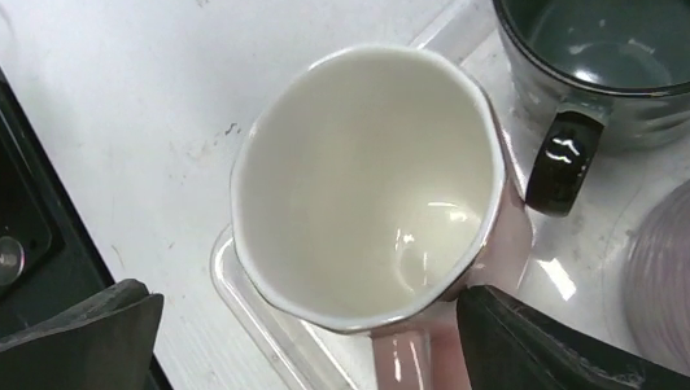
### If I'm looking through this camera, how far away is the pink mug at (361, 195)?
About 0.198 m

### Find how much deeper the tray at (289, 350) is than the point at (664, 95) in this image.
About 0.109 m

### Guess how far the point at (215, 246) is from the lens.
About 0.297 m

### Camera distance of the point at (512, 389)?
About 0.112 m

### Guess how far the point at (241, 338) is from the lens.
About 0.284 m

### Q: distance between the tray at (289, 350) and the pink mug at (361, 195)?
About 0.113 m

### Farther one, the point at (21, 44) or the point at (165, 377)?
The point at (21, 44)

### So how far away from us is the point at (190, 57) in this picture?
About 0.326 m

